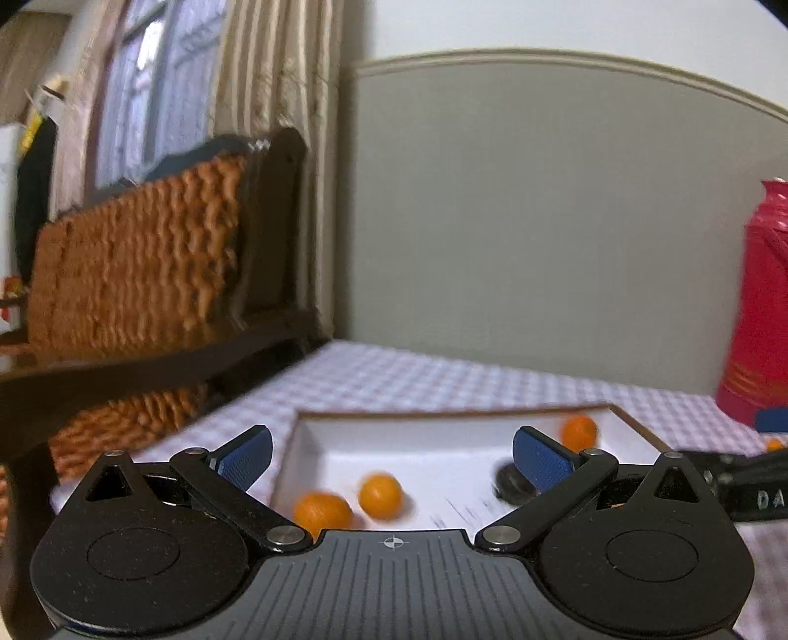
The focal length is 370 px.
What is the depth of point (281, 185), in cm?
57.5
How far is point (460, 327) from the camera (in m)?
0.64
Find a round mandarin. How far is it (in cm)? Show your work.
Pixel: (381, 492)
Edge pixels: (358, 496), (403, 496)
Size in the image = 403 - 358 = 45 px
True size ≈ 3.2 cm
Depth = focal length × true size / size in the image = 370 × 3.2 / 45 = 26.3 cm
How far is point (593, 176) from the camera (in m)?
0.48
